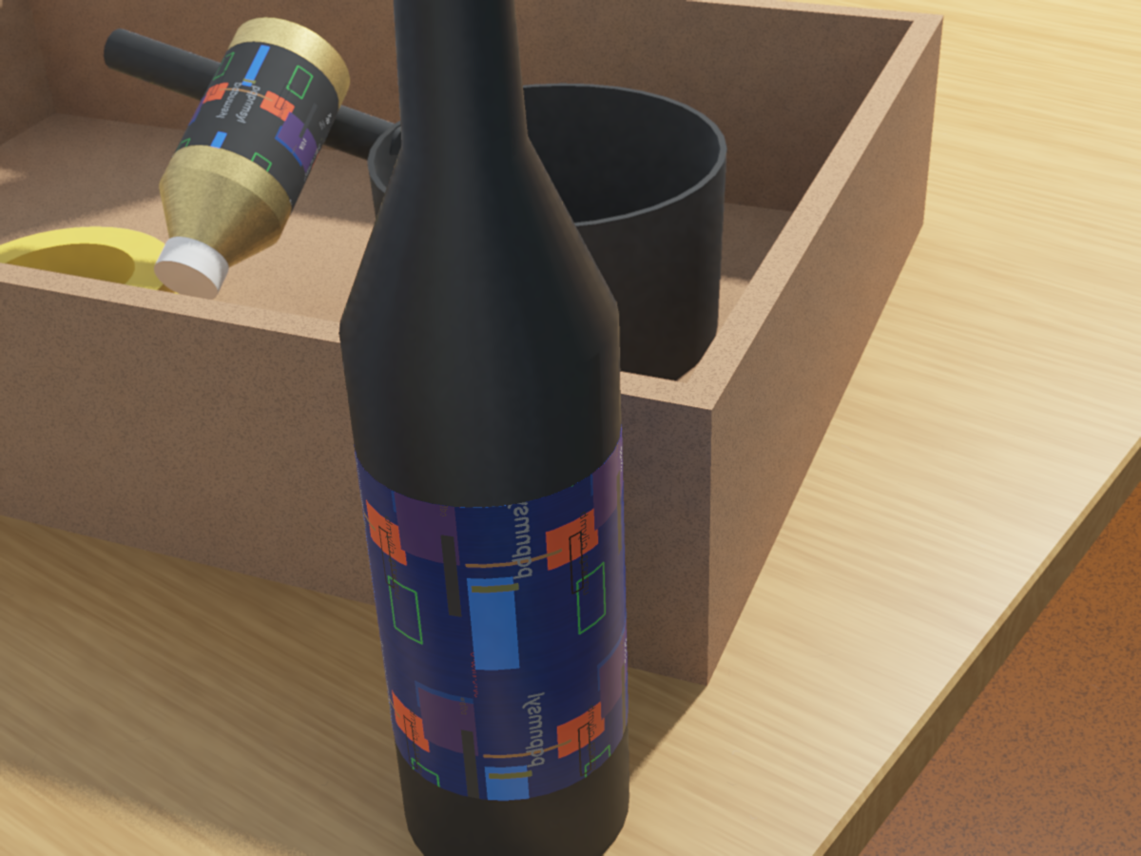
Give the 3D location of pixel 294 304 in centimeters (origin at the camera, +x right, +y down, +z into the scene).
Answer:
(-14.5, -6.5, 81.4)

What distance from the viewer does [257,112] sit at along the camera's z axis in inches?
27.54

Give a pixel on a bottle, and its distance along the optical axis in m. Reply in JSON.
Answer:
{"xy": [247, 152], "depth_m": 0.691}

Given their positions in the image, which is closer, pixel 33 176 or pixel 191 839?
pixel 191 839

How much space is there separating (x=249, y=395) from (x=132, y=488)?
3.44 inches

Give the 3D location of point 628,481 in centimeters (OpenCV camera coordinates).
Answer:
(2.0, 1.8, 52.8)

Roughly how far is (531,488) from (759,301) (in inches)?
7.07

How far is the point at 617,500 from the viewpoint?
44.0cm

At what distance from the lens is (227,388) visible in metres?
0.577

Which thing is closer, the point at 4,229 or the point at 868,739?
the point at 868,739

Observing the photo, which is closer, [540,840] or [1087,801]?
[540,840]

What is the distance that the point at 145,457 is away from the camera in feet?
2.020

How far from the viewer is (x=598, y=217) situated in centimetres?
83.8

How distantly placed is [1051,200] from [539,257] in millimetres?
584

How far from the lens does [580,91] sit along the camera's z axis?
80.3cm

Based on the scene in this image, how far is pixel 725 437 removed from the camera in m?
0.523

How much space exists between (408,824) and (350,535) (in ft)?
0.417

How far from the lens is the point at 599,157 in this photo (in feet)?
2.688
